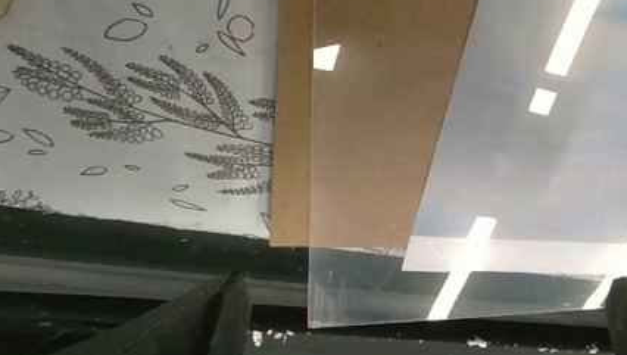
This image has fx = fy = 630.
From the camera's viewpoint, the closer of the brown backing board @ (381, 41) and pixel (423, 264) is the brown backing board @ (381, 41).
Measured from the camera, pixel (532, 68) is 0.147 meters away.
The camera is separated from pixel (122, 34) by 0.143 meters.
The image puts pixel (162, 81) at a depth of 0.151 meters.
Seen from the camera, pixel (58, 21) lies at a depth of 0.142 meters.
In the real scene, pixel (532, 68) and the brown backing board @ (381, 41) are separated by 0.038 meters, point to point.
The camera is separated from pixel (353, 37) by 0.141 meters.
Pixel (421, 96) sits 0.151 meters from the camera.
